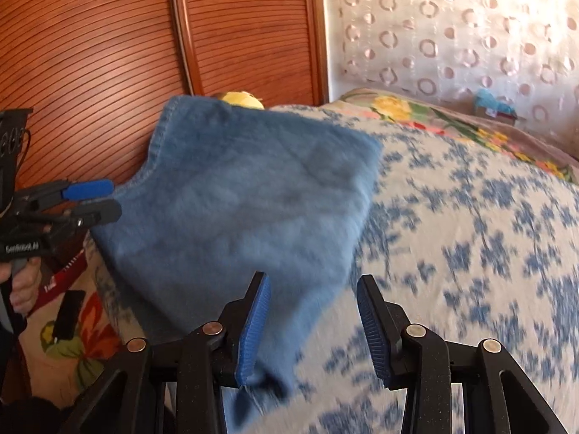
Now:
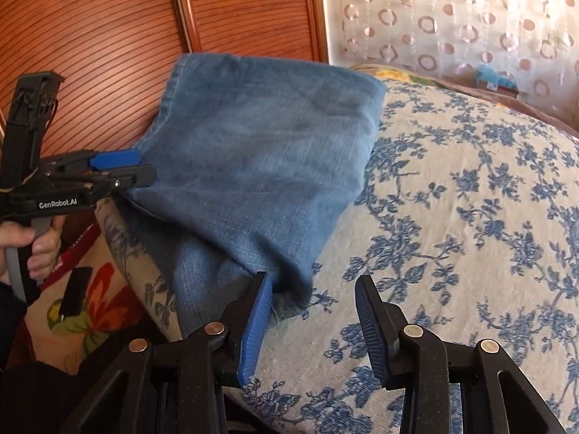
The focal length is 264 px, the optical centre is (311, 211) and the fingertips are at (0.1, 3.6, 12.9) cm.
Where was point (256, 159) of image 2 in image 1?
[242, 241]
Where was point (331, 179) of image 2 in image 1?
[318, 270]
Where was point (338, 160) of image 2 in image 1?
[326, 247]
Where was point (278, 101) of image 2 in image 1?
[268, 161]
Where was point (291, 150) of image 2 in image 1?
[278, 233]
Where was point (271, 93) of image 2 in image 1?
[261, 151]
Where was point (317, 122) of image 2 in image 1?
[307, 196]
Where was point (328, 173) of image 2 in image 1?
[315, 262]
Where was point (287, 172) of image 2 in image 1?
[273, 259]
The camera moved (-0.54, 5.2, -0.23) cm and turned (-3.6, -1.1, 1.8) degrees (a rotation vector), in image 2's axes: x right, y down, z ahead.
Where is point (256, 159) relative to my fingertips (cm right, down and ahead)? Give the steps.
Same point in image 1: (242, 241)
Lens distortion: small
Corrected for the turn = (242, 241) rotated by (3.6, 1.1, -1.8) degrees = (248, 226)
Parallax in y = 226 − 159 = 67 px
Pixels from centre = 226 − 211 = 15 px
Depth = (focal length × move down − pixels from centre × move ahead) / parallax = (264 × 5.2 − 15 × (-0.23)) / 67 = (1372.8 − (-3.45)) / 67 = 1376.25 / 67 = 20.5 cm
Right of the camera ≈ -4.4 cm
Down from the camera ≈ -4.2 cm
Offset = (right, down, depth) − fingertips = (-4.4, -4.2, 20.5) − (0.1, 3.6, 12.9) = (-4.5, -7.8, 7.6) cm
Would the fingertips close on that exact spot? no
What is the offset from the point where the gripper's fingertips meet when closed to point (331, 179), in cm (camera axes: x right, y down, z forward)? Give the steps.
Same point in image 1: (318, 270)
Lens distortion: small
Corrected for the turn = (318, 270) rotated by (3.6, 1.1, -1.8) degrees = (325, 253)
Parallax in y = 253 − 179 = 74 px
Pixels from centre = 253 − 211 = 42 px
Depth = (focal length × move down − pixels from centre × move ahead) / parallax = (264 × 5.2 − 42 × (-0.23)) / 74 = (1372.8 − (-9.66)) / 74 = 1382.46 / 74 = 18.7 cm
Right of the camera = (x − centre x) × depth / focal length = (331 − 311) × 18.7 / 264 = 1.4 cm
Down from the camera = (y − centre y) × depth / focal length = (179 − 211) × 18.7 / 264 = -2.3 cm
Offset = (right, down, depth) − fingertips = (1.4, -2.3, 18.7) − (0.1, 3.6, 12.9) = (1.3, -5.9, 5.8) cm
Would the fingertips close on that exact spot? no
